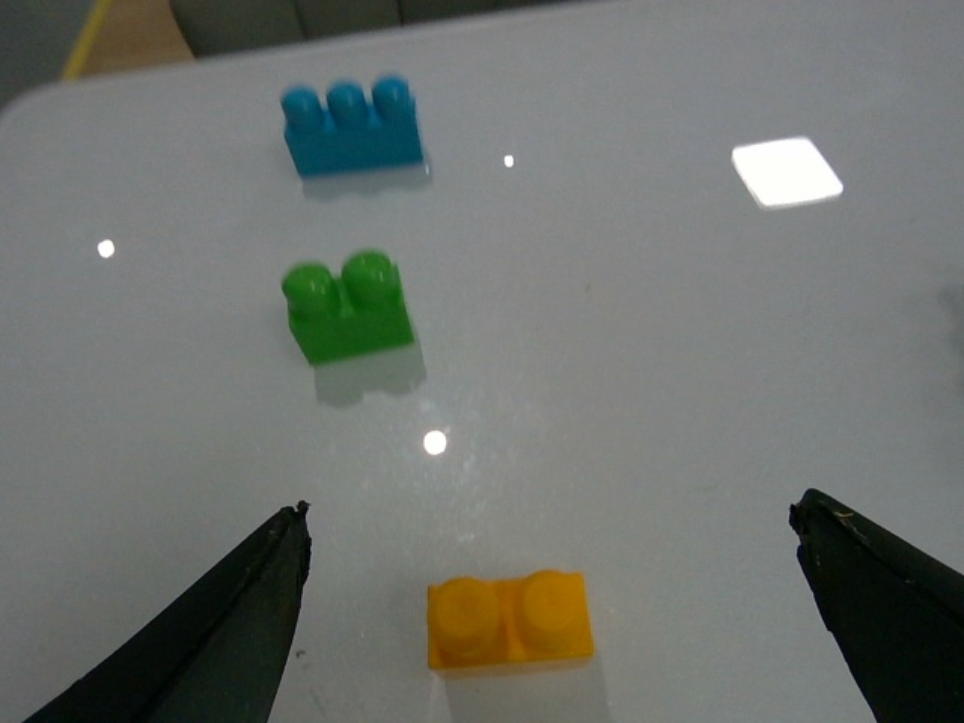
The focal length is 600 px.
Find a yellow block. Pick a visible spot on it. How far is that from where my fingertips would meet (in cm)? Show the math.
Where the fingertips would meet: at (534, 496), depth: about 10.2 cm
Yellow block: at (511, 618), depth: about 22.1 cm
Forward = object depth - fingertip depth = 22.1 - 10.2 = 11.9 cm
Right of the fingertips: about 0.2 cm
Down from the fingertips: about 7.0 cm
Straight-line distance = sqrt(forward^2 + right^2 + down^2) = sqrt(11.9^2 + 0.2^2 + 7.0^2) = 13.8 cm
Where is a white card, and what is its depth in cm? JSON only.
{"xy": [785, 172], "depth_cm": 42.4}
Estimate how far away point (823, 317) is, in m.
0.351
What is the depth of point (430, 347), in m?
0.356
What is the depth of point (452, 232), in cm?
40.9
